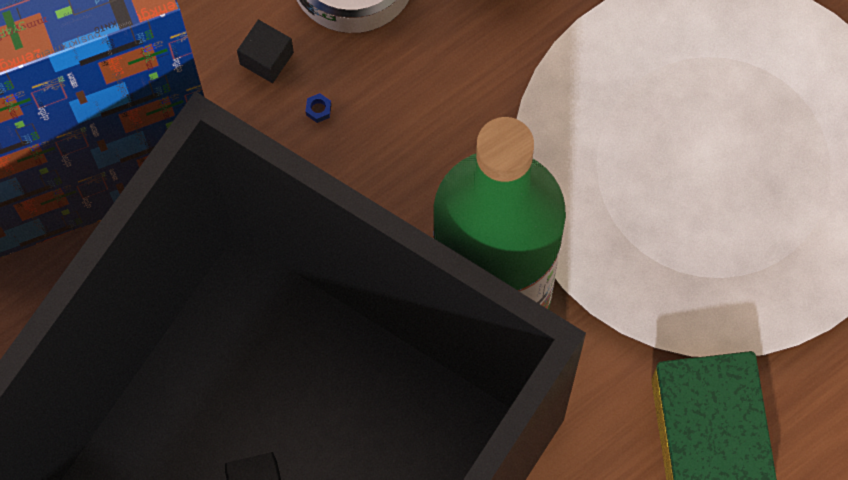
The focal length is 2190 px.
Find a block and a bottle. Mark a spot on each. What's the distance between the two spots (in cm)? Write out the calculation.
Block: pixel (265, 51), depth ≈ 145.7 cm
Bottle: pixel (504, 210), depth ≈ 120.1 cm
Gap in the image plane ≈ 18.5 cm
Depth gap = 145.7 - 120.1 = 25.6 cm
Straight-line distance = √(gap in the image plane² + depth gap²) = √(18.5² + 25.6²) = 31.6 cm
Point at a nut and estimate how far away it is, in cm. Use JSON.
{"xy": [314, 101], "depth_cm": 146.8}
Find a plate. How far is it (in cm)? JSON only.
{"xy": [700, 169], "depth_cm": 145.4}
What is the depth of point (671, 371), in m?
1.376
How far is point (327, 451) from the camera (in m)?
1.400
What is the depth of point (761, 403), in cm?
136.9
